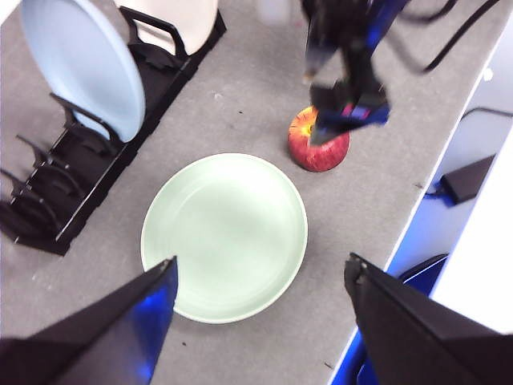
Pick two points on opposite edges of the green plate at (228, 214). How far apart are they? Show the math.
Actual size ≈ 19.5 cm
Edge pixels: (178, 172), (273, 300)
Size in the image = √((273 - 178)² + (300 - 172)²) = 159 px
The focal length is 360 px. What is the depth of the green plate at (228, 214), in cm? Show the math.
Depth = focal length × actual size / size in the image = 360 × 19.5 / 159 = 44.2 cm
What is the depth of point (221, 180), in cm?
46.0
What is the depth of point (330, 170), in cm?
44.2
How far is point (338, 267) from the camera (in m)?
0.40
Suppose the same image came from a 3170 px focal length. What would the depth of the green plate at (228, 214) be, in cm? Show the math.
Depth = focal length × actual size / size in the image = 3170 × 19.5 / 159 = 388.8 cm
